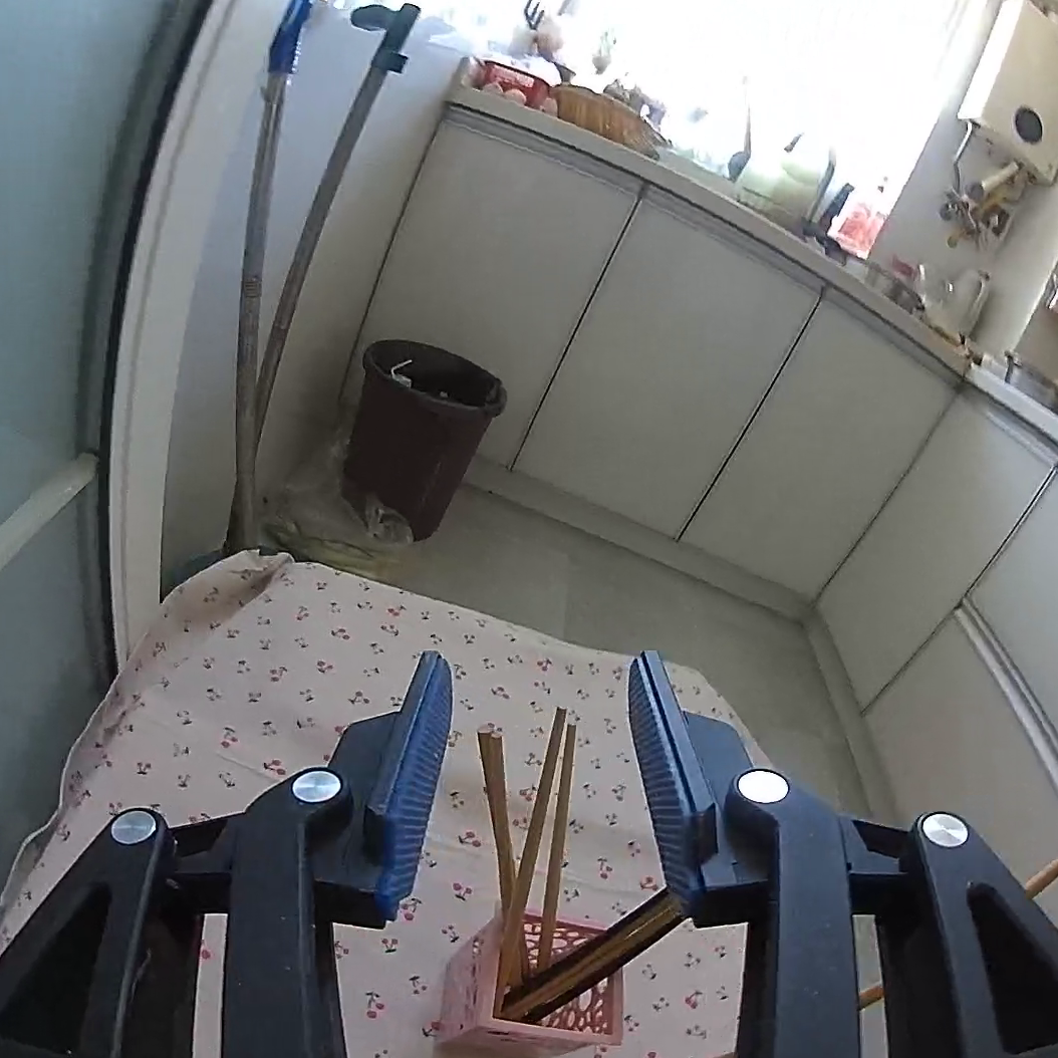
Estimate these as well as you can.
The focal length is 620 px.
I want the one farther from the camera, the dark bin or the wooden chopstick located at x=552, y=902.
the dark bin

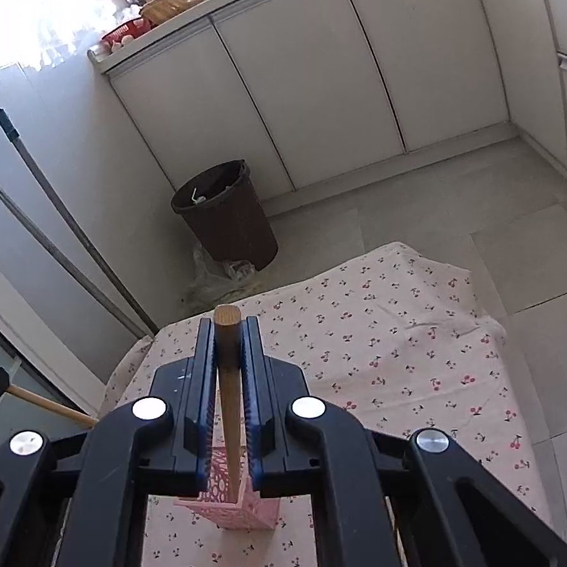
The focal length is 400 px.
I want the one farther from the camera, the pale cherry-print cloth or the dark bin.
the dark bin

